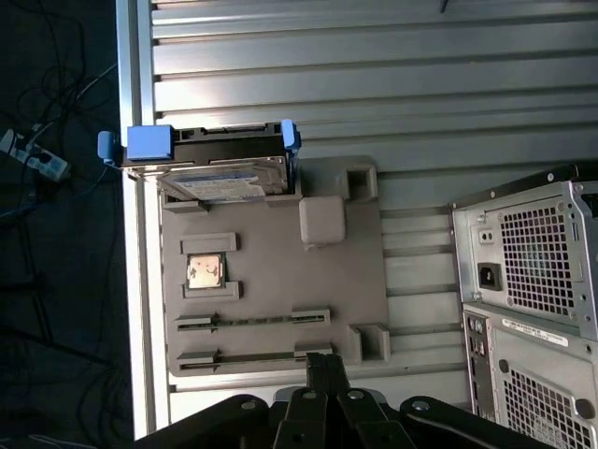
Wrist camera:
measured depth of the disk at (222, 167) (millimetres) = 235
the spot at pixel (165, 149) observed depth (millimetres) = 218
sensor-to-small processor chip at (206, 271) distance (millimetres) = 355
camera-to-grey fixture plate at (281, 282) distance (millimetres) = 366
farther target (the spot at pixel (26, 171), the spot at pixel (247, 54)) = spot at pixel (26, 171)
